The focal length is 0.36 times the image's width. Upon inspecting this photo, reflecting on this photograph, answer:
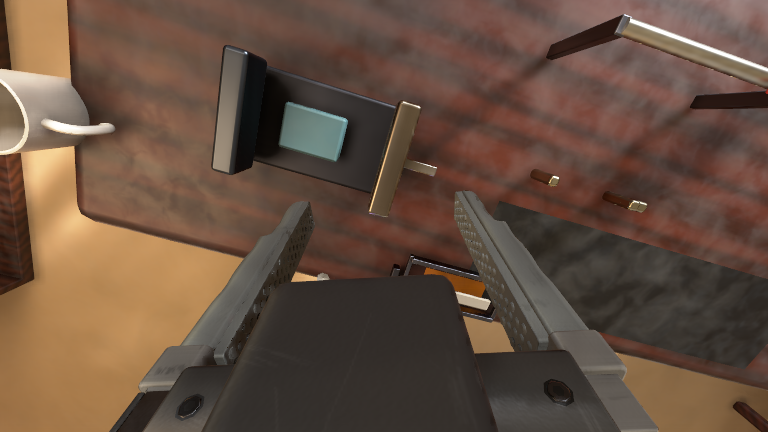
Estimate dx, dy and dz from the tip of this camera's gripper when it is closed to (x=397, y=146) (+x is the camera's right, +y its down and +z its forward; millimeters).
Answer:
(15, -71, 147)

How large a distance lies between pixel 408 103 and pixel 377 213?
124mm

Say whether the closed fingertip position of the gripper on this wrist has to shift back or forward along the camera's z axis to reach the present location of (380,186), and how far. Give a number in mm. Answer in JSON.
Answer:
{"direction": "forward", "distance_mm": 161}

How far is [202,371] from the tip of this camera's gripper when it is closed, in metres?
0.119

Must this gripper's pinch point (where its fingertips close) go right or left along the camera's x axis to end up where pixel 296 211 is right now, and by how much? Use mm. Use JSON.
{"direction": "left", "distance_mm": 45}

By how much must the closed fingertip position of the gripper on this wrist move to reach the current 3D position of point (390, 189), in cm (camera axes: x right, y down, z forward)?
(0.8, -2.6, 16.2)

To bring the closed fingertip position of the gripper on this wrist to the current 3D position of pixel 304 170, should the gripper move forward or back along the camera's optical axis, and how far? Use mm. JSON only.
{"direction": "forward", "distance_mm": 225}

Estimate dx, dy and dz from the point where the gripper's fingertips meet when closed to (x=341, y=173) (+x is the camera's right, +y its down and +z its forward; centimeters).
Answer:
(-5.6, -5.3, 22.6)

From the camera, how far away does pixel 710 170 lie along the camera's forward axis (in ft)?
1.307

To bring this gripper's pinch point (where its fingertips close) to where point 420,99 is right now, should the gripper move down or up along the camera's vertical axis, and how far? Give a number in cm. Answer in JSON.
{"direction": "up", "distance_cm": 14.3}

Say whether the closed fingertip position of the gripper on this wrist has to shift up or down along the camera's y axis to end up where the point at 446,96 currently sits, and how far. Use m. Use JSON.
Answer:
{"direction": "up", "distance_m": 0.146}

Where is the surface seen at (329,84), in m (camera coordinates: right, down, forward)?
(-0.068, -0.163, 0.364)

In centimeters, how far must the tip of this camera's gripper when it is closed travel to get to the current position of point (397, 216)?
25.3

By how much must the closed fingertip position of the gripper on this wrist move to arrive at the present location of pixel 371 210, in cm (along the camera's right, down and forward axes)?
(-1.4, -0.3, 17.0)

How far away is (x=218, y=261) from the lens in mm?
1328

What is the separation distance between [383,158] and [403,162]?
0.022 m

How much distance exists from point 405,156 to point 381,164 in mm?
28

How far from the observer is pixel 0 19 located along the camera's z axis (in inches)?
39.54

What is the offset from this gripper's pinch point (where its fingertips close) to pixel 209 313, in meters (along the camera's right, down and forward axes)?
(-0.053, 0.034, -0.078)

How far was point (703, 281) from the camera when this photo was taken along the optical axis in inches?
17.90
